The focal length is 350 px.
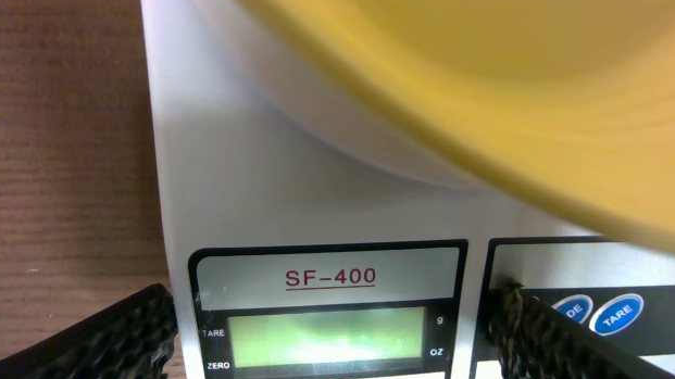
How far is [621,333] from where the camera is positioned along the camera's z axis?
0.098m

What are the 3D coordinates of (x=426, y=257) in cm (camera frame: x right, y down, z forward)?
(2.2, 1.7, 8.7)

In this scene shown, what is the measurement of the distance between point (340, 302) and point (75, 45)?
9.7 centimetres

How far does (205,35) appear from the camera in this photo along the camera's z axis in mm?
72

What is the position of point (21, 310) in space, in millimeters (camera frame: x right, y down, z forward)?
(-94, 36, 105)

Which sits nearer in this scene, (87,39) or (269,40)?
(269,40)

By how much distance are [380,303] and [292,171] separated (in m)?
0.041

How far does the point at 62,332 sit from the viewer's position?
0.220ft

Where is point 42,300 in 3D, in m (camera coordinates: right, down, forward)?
(-0.088, 0.033, 0.105)

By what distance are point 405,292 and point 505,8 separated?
0.239 feet

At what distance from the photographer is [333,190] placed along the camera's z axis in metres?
0.080

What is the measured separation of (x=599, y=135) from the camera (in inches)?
3.30

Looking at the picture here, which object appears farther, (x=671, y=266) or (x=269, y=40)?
(x=671, y=266)

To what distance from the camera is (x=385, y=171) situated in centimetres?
7.9

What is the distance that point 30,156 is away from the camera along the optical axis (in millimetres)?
97

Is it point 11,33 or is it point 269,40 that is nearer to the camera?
point 269,40

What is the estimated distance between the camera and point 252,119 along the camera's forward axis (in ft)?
0.249

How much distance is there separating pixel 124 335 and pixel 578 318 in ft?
0.380

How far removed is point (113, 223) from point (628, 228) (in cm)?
13.8

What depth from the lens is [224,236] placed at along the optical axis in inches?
3.21

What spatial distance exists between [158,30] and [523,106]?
0.083m
